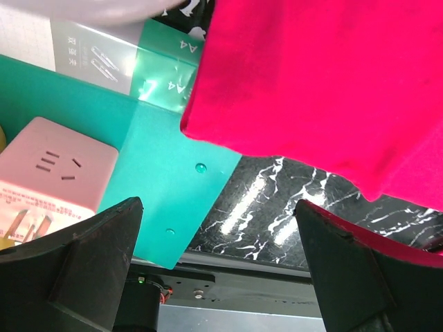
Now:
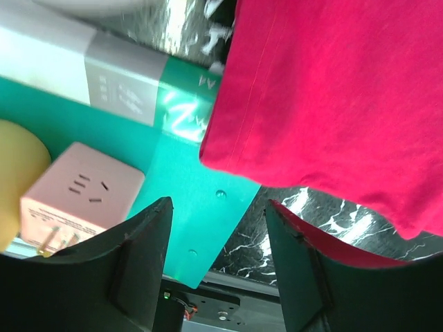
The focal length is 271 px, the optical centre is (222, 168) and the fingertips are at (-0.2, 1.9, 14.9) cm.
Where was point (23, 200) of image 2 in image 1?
out of view
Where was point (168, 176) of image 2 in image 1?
[145, 151]
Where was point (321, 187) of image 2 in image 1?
[299, 156]
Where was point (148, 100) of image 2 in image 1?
[124, 66]
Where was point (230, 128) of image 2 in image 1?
[215, 94]
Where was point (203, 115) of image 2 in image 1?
[184, 81]
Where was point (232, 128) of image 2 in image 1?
[217, 95]
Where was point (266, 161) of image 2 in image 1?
[249, 129]
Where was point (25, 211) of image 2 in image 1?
out of view
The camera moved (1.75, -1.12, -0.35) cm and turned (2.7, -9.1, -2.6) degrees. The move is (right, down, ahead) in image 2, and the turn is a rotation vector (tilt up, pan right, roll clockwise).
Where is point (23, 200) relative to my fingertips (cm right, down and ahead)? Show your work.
Match in image 1: out of view, so can't triangulate
Depth ≈ 16.0 cm
Right of the camera ≈ -11.9 cm
Down from the camera ≈ 1.9 cm
Offset = (right, down, depth) − fingertips = (-11.9, 1.9, 16.0) − (-0.2, 1.9, 14.9) = (-11.7, 0.0, 1.1) cm
Would closing now pinch that exact spot? no
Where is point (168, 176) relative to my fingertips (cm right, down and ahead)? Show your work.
Match in image 1: (145, 151)
Lens distortion: small
Without the rotation = (145, 151) rotated by (-2.7, 9.1, 2.6) degrees = (190, 162)
Shift in x = 190 − 168 = 22 px
Pixels from centre = 190 − 222 = -32 px
Depth = (focal length × move right − pixels from centre × move ahead) / shift = (271 × 1.75 − (-32) × (-0.35)) / 22 = (474.25 − 11.2) / 22 = 463.05 / 22 = 21.0 cm
Right of the camera = (x − centre x) × depth / focal length = (168 − 222) × 21.0 / 271 = -4.2 cm
Down from the camera = (y − centre y) × depth / focal length = (176 − 168) × 21.0 / 271 = 0.6 cm
Offset = (right, down, depth) − fingertips = (-4.2, 0.6, 21.0) − (-0.2, 1.9, 14.9) = (-4.0, -1.3, 6.1) cm
Would closing now pinch that exact spot? no
